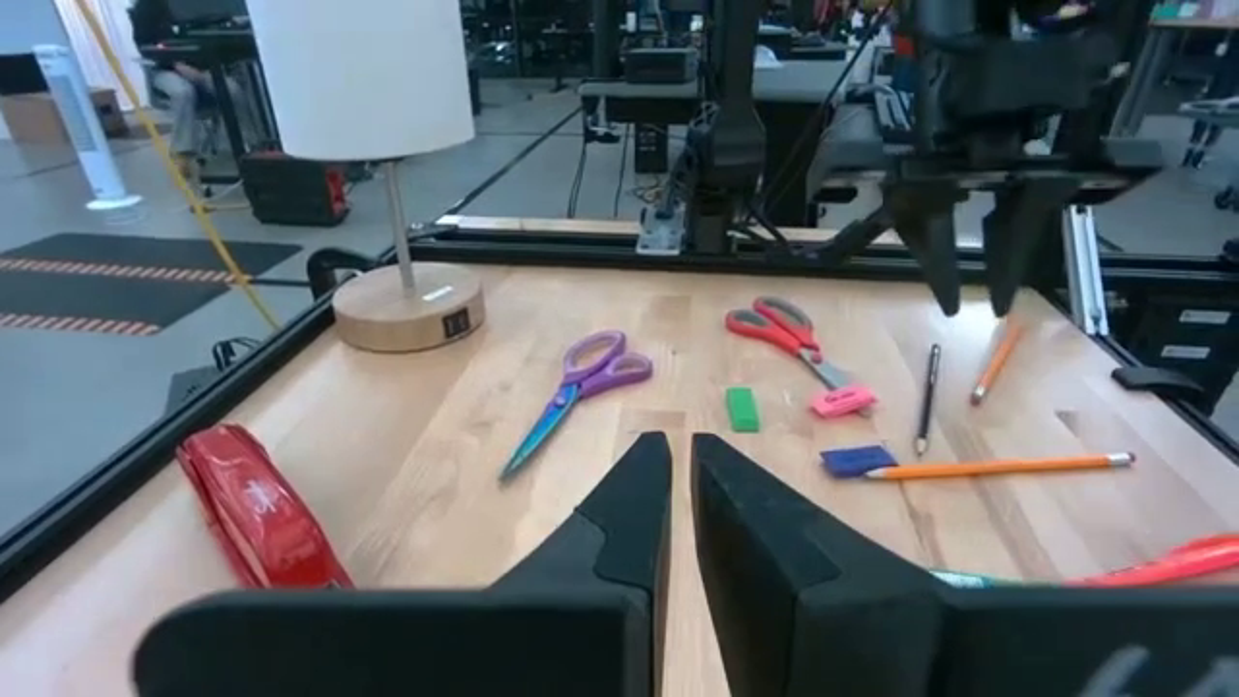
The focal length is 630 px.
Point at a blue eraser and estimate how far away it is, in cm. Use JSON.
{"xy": [848, 461], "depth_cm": 41.4}
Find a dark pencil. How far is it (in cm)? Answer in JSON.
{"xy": [936, 351], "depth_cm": 54.9}
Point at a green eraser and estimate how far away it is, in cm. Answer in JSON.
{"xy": [742, 405], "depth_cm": 47.4}
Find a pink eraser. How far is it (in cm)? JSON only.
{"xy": [845, 399], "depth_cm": 47.5}
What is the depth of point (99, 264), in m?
3.076
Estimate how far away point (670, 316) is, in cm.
62.3
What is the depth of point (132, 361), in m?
2.257
